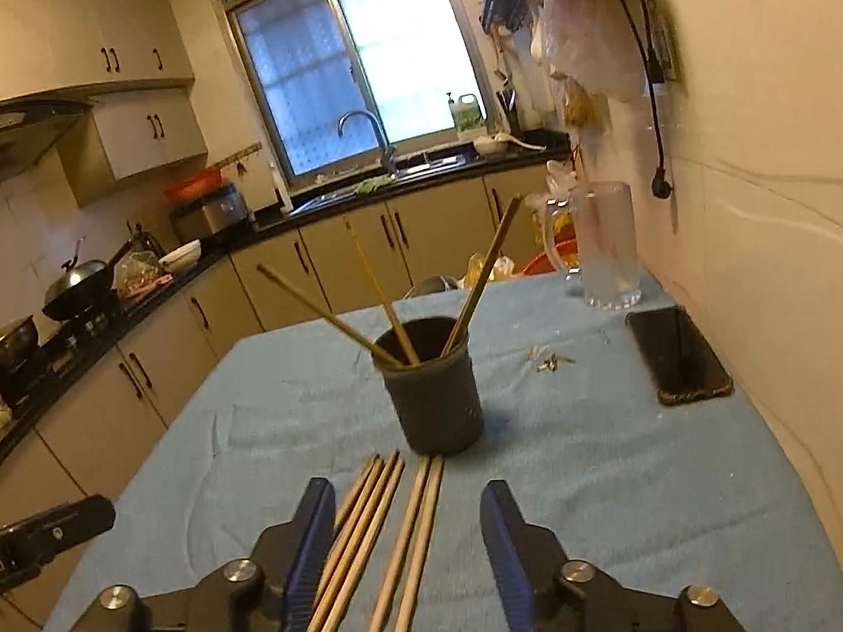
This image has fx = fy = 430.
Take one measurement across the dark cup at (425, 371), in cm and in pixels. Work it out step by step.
Physical size ≈ 12.1 cm
Endpoints: (415, 319), (441, 454)
Apparent size = √((441 − 415)² + (454 − 319)²) = 137 px
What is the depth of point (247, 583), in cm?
7.5
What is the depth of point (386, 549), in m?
0.306
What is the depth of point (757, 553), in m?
0.195
